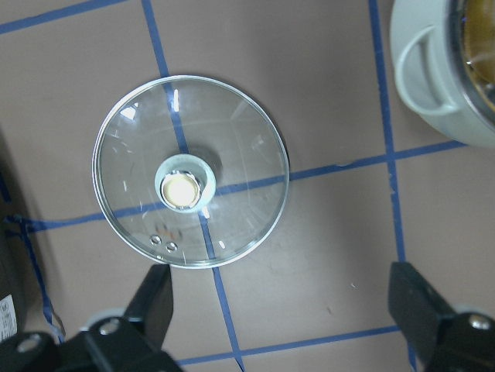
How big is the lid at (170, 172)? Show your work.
Actual size: about 23.5 cm
Edges: (93, 172), (288, 172)
Apparent size = 288 - 93 = 195 px
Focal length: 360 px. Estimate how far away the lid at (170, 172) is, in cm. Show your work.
Distance = focal length * actual size / apparent size = 360 * 23.5 / 195 = 43.4 cm
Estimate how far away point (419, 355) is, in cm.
11.9
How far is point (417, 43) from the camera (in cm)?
28.3
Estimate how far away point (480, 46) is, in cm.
35.3
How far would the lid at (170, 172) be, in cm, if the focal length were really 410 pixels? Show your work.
Distance = focal length * actual size / apparent size = 410 * 23.5 / 195 = 49.4 cm
